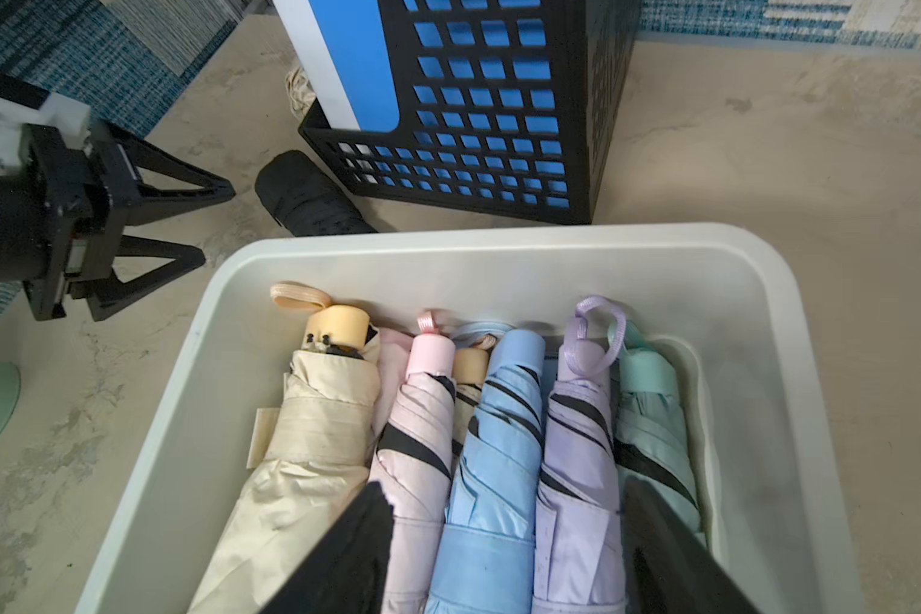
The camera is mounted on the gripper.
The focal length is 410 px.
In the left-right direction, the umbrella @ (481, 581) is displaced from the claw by 1.2 centimetres left.
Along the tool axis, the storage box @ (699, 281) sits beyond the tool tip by 11.1 centimetres.
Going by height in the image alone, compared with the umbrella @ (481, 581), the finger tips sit higher.
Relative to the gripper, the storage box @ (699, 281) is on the right.
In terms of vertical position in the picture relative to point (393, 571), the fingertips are further up.
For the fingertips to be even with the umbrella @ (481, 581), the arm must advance 4.4 centimetres.
